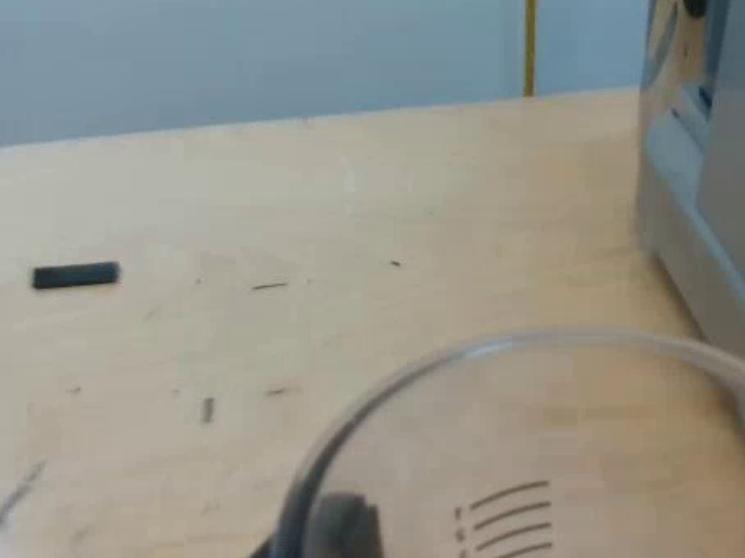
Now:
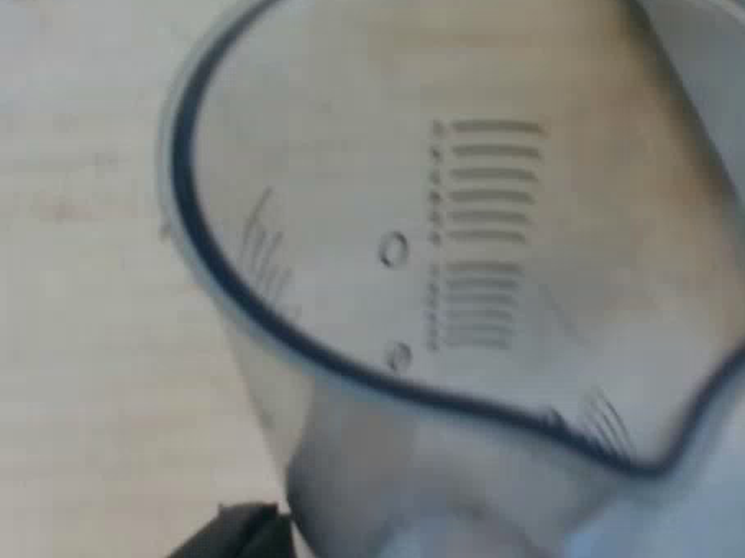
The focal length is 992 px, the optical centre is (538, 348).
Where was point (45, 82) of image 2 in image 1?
[286, 461]
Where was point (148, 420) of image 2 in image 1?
out of view
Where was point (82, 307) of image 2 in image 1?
out of view
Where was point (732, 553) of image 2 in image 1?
out of view
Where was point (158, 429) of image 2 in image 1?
out of view
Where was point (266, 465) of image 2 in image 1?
out of view
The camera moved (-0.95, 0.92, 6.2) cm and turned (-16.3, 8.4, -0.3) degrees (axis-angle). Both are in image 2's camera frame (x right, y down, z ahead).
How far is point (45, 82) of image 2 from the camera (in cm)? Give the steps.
Same point in image 1: (286, 461)
Lens distortion: small
With the camera's turn undone = (286, 461) rotated by (16.3, -8.4, 0.3) degrees = (120, 173)
Parallax in y = 173 − 82 = 91 px
Pixels from centre = 173 − 348 = -175 px
Depth = (focal length × move down − pixels from centre × move ahead) / parallax = (992 × 0.92 − (-175) × 6.2) / 91 = (912.64 − (-1085)) / 91 = 1997.64 / 91 = 22.0 cm
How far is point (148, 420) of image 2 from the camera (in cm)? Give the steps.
Same point in image 1: out of view, so can't triangulate
Estimated depth ≈ 18.3 cm
